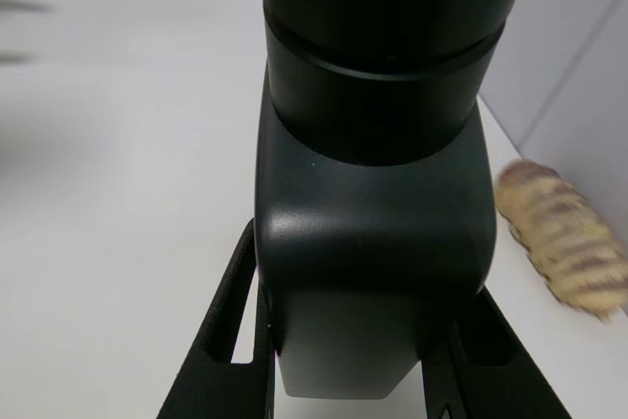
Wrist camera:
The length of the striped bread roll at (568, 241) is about 162 millimeters.
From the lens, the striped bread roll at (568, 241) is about 375 millimeters away.
